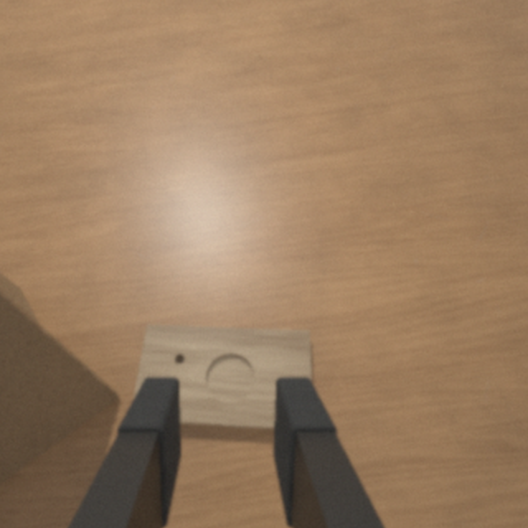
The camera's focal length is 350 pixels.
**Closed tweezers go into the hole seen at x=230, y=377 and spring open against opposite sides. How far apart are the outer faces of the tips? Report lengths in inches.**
1.3

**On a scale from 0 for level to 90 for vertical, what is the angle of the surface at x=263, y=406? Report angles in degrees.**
0

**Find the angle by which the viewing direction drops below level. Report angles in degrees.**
59

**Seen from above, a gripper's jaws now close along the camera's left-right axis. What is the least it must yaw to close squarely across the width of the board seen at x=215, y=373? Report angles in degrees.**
89

